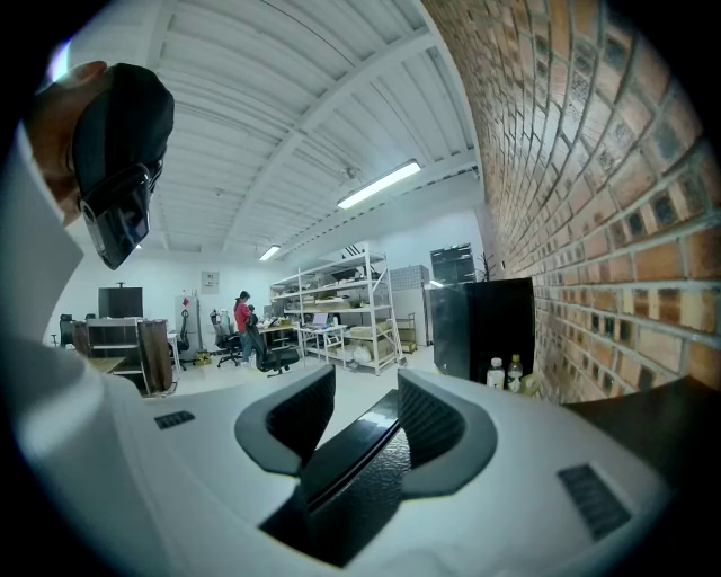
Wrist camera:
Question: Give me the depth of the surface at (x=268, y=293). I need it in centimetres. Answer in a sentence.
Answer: The range from the camera to the surface at (x=268, y=293) is 454.0 centimetres.

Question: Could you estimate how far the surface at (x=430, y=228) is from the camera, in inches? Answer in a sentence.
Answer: From where the picture was taken, the surface at (x=430, y=228) is about 141.4 inches away.

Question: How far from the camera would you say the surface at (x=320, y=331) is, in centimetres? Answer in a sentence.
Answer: The surface at (x=320, y=331) has a depth from the camera of 276.0 centimetres.

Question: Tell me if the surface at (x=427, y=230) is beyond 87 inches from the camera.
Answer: yes

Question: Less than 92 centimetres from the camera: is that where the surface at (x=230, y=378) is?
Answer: no

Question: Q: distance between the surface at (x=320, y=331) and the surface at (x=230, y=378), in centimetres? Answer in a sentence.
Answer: As the crow flies, the surface at (x=320, y=331) to the surface at (x=230, y=378) is 186.6 centimetres.

